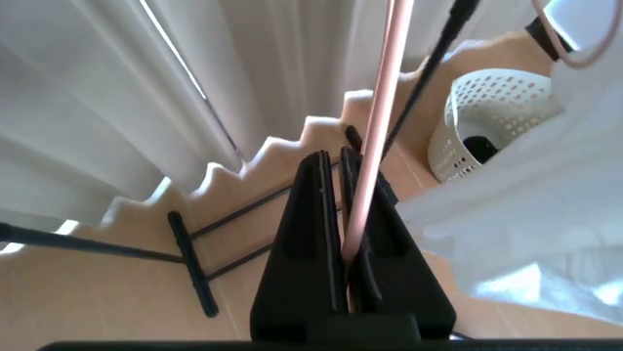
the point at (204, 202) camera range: 49.2 inches
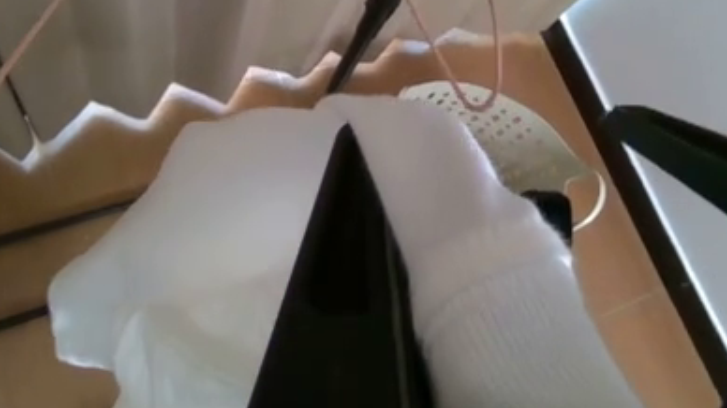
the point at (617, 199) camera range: 69.0 inches
